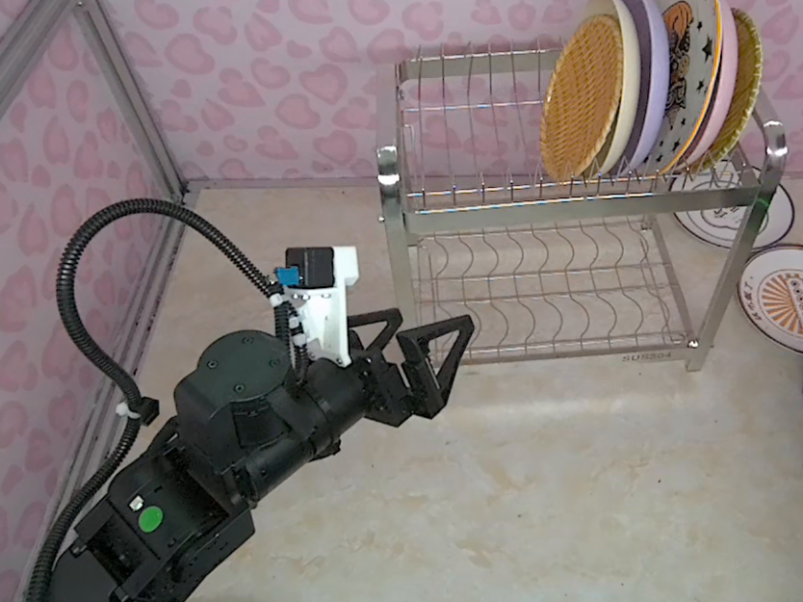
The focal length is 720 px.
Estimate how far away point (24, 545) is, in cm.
88.1
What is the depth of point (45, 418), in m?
0.93
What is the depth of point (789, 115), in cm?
116.3
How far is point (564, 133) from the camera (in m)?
0.81
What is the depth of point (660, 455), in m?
0.92
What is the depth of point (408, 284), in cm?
79.6
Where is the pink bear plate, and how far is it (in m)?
(727, 92), 0.680 m
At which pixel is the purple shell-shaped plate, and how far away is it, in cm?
(655, 55), 67.6 cm
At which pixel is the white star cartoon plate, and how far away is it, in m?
(688, 0), 0.742 m
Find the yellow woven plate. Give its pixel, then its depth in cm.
(751, 85), 70.0 cm
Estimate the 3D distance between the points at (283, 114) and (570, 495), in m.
0.73
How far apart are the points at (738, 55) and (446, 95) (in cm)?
53.7
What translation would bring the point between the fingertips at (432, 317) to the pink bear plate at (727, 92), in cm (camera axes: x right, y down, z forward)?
27.4, -20.6, 5.2
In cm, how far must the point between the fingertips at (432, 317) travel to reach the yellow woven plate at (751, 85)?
38.1
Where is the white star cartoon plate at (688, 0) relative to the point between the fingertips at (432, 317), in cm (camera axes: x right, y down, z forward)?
25.6, -31.5, 11.4
